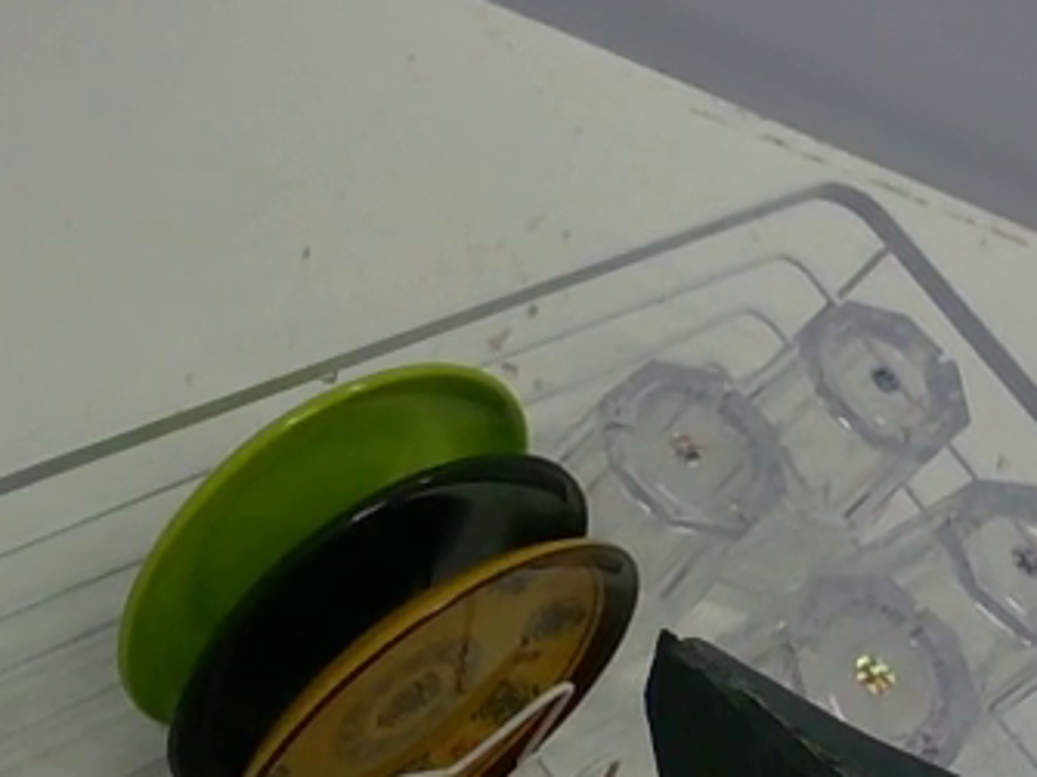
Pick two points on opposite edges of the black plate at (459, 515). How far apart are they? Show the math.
Real span ≈ 13.1 cm
Edges: (169, 746), (546, 460)
Span in the image = sqrt((546 - 169)^2 + (746 - 460)^2) = 473 px
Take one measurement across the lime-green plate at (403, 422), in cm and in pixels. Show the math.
Real span ≈ 13.0 cm
Edges: (118, 649), (480, 373)
Span in the image = sqrt((480 - 118)^2 + (649 - 373)^2) = 455 px
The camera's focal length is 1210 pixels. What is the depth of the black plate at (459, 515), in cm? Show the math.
Distance from the camera = focal length * real span / span in the image = 1210 * 13.1 / 473 = 33.5 cm
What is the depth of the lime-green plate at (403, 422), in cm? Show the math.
Distance from the camera = focal length * real span / span in the image = 1210 * 13.0 / 455 = 34.6 cm
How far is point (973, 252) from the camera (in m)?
0.66
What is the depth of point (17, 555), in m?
0.43
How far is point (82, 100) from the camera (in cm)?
54.6
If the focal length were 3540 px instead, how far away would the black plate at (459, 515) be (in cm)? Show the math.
Distance from the camera = focal length * real span / span in the image = 3540 * 13.1 / 473 = 98.0 cm
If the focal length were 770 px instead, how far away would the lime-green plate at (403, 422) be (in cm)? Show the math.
Distance from the camera = focal length * real span / span in the image = 770 * 13.0 / 455 = 22.0 cm
